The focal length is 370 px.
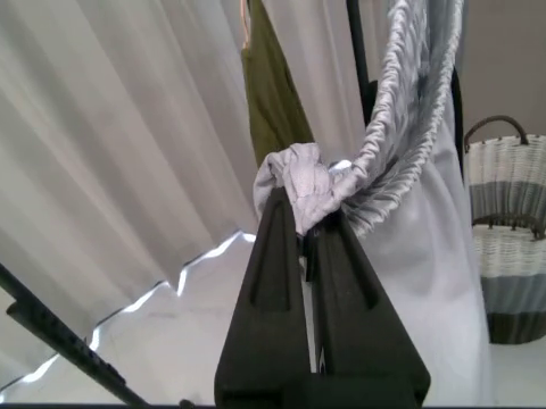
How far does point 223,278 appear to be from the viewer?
1.494 metres

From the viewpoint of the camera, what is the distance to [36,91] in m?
1.057

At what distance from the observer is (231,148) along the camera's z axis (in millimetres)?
1443

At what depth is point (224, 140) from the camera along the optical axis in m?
1.415

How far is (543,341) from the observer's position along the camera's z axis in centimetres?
99.8

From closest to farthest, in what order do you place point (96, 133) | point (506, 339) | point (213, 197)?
point (506, 339)
point (96, 133)
point (213, 197)

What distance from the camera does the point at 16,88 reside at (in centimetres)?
102.8

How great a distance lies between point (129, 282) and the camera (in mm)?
1468

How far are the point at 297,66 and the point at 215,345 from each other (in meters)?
1.106

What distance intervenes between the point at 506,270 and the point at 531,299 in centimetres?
12.7

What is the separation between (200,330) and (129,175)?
1.997ft

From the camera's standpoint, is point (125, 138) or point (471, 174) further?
point (125, 138)

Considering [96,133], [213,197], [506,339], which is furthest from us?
[213,197]

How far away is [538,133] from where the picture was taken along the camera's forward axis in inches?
58.34

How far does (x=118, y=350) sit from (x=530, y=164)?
56.87 inches

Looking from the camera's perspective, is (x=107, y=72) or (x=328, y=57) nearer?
(x=107, y=72)

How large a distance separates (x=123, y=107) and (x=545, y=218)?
129.4 cm

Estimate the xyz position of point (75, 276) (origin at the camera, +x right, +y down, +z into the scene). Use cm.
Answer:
(-72.5, 26.5, 133.9)

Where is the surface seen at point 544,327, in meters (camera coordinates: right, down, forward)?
(0.690, 0.315, 0.953)

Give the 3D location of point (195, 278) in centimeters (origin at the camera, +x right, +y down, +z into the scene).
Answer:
(-32.6, 30.9, 153.6)

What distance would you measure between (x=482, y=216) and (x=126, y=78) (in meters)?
1.175

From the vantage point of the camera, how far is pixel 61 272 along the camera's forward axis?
1303 mm

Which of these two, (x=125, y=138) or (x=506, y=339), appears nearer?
(x=506, y=339)
